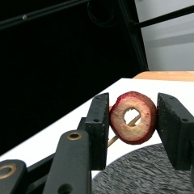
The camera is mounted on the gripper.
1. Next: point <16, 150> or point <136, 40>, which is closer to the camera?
point <16, 150>
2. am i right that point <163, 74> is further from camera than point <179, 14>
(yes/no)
No.
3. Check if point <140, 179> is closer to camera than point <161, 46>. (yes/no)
Yes.
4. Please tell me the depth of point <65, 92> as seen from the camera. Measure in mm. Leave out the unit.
1428
